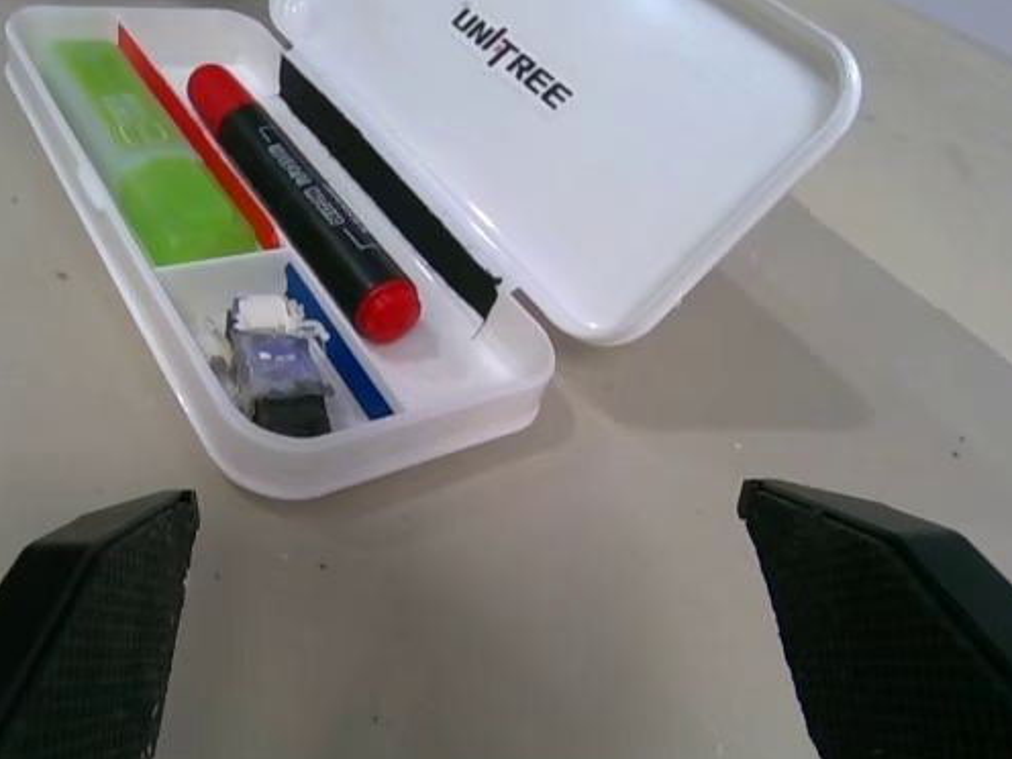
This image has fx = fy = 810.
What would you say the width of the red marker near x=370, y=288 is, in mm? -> Approximately 18 millimetres.
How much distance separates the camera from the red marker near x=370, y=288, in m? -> Approximately 0.206 metres.
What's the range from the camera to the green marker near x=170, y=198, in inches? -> Approximately 8.4 inches.
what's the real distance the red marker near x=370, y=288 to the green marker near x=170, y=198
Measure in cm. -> Approximately 6.0 centimetres.
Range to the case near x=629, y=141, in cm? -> Approximately 22.7 centimetres.
